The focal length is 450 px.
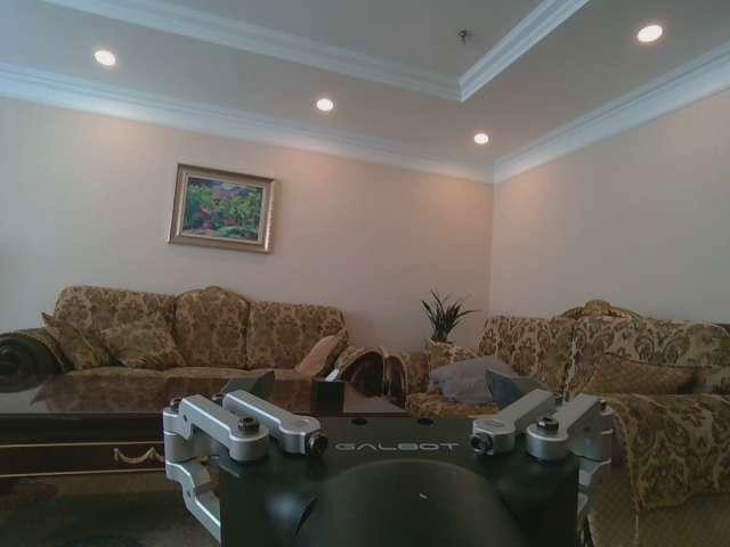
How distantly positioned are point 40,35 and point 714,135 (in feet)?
13.523

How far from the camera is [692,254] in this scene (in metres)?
2.562

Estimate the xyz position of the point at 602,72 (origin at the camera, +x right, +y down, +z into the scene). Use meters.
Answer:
(1.545, -1.302, 2.803)

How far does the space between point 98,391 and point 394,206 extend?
2934 mm

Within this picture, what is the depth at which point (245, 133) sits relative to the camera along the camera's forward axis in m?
3.733

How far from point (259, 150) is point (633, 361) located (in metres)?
3.157

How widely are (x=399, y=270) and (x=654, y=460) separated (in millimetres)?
2901

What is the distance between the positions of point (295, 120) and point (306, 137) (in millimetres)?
167

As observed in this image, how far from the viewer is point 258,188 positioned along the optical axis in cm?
373.0

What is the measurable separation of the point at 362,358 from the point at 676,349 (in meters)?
1.727

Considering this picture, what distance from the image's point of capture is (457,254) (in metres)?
4.318

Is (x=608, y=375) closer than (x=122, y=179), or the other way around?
(x=608, y=375)

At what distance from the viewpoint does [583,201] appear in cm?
341.1

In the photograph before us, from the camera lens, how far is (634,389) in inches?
62.01

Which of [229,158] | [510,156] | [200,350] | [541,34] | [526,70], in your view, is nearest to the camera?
[541,34]

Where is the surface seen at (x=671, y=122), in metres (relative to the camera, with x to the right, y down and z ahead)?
(1.967, -0.976, 2.783)

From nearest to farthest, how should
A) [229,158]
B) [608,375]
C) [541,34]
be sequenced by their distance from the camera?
[608,375], [541,34], [229,158]

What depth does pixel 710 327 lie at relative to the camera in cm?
175.5

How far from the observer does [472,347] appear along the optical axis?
13.672 ft

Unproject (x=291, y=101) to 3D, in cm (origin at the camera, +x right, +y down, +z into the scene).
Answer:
(-53.2, -137.4, 348.7)

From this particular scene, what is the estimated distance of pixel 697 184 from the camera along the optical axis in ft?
8.457

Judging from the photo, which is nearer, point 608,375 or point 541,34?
point 608,375

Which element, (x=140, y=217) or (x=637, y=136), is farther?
(x=140, y=217)
